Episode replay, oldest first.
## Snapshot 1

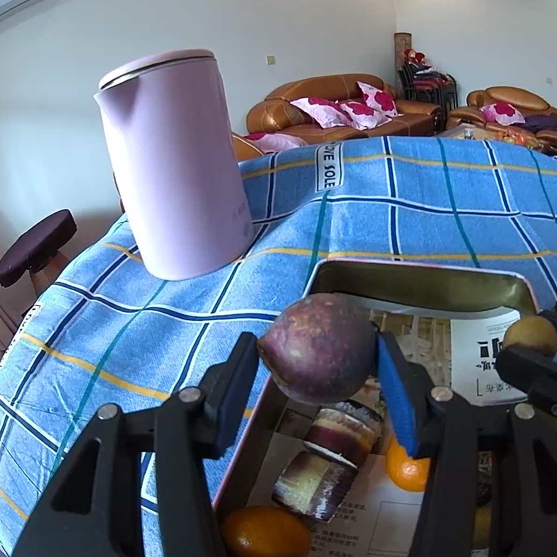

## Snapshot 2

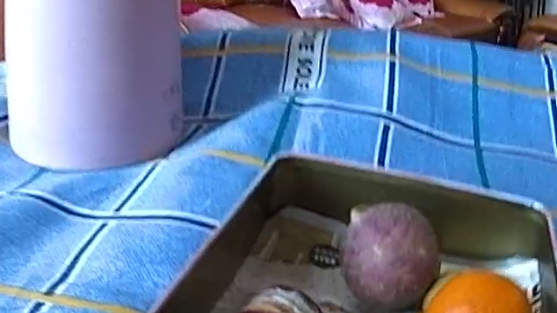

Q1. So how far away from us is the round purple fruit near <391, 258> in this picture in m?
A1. The depth is 0.225 m.

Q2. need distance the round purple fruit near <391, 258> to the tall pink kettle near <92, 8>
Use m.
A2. 0.235 m or so.

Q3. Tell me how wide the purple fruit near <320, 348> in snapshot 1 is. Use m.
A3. I'd say 0.045 m.

